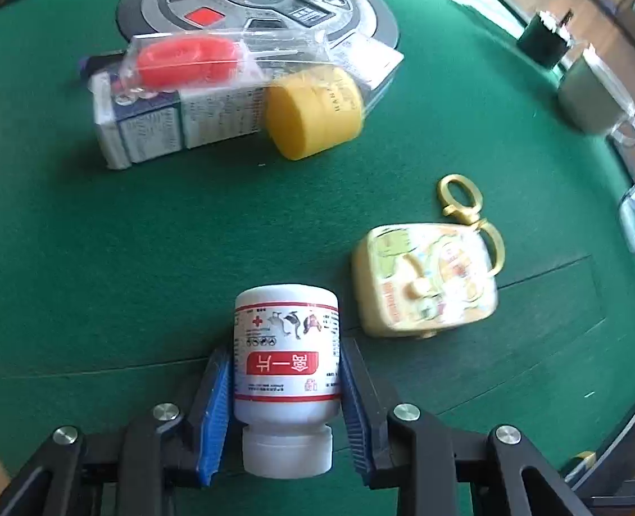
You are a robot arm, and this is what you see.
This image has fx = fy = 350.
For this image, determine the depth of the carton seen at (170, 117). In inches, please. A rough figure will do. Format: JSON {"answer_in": 5}
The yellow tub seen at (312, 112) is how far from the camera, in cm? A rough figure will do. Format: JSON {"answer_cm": 13}
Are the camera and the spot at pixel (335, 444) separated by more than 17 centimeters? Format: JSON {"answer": false}
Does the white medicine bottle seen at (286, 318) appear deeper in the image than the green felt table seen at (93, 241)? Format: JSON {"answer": false}
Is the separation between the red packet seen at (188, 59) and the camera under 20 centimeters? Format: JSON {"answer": true}
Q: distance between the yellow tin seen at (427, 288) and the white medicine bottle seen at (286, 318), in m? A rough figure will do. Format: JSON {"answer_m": 0.06}
